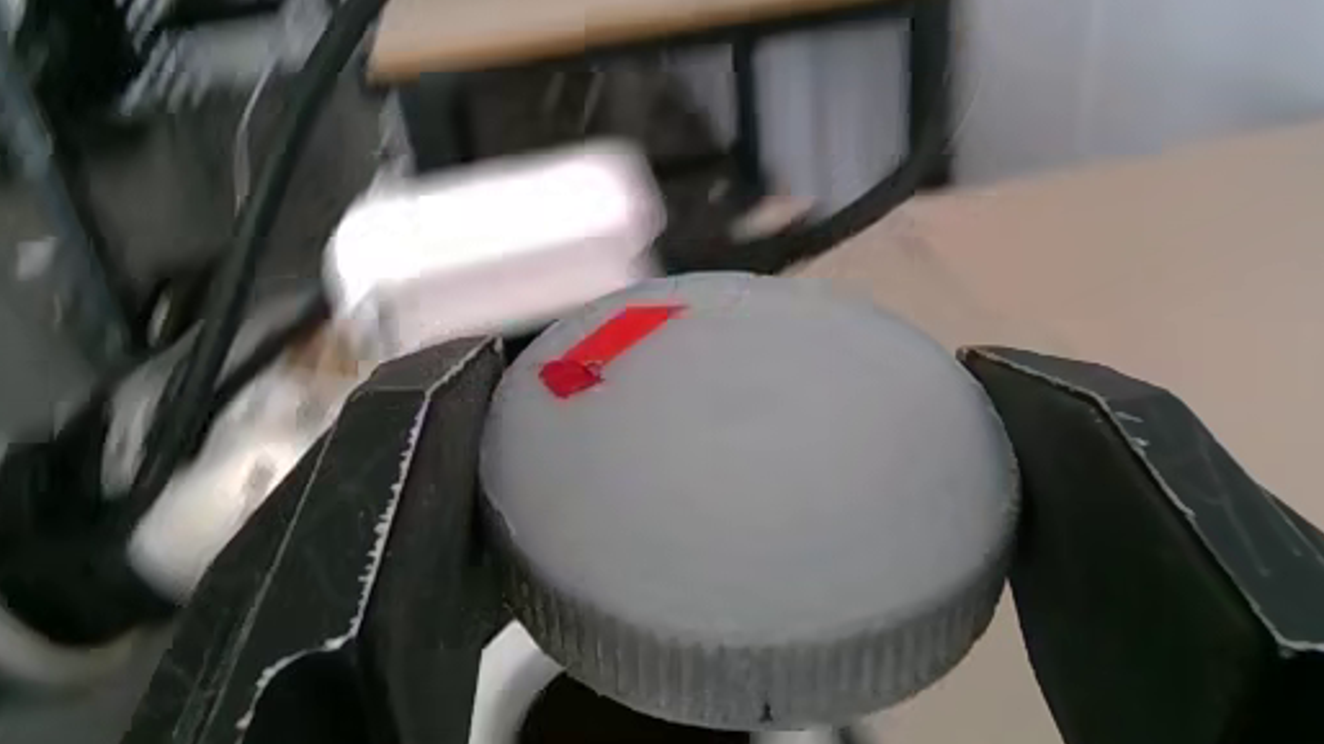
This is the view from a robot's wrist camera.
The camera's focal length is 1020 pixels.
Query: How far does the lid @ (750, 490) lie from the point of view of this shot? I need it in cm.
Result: 8.5 centimetres
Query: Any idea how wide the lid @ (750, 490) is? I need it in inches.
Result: 1.8 inches
